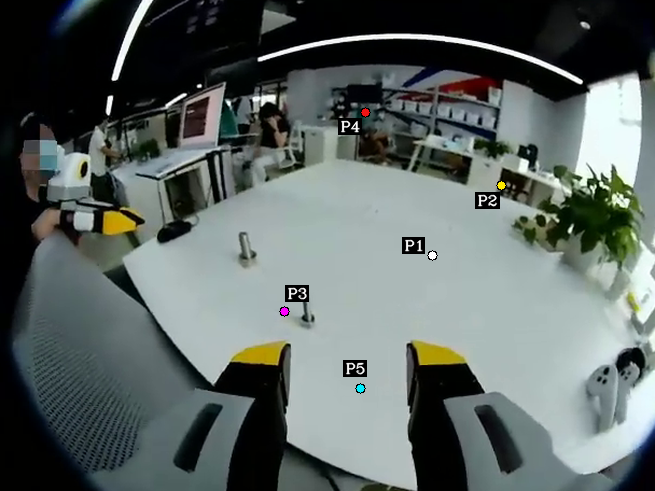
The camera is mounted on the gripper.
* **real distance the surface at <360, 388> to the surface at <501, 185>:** 3.422 m.
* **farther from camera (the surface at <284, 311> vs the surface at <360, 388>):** The surface at <284, 311>.
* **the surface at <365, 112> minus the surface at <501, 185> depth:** 1.204 m.
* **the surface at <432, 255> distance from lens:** 0.468 m.
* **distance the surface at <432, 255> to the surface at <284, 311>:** 0.335 m.
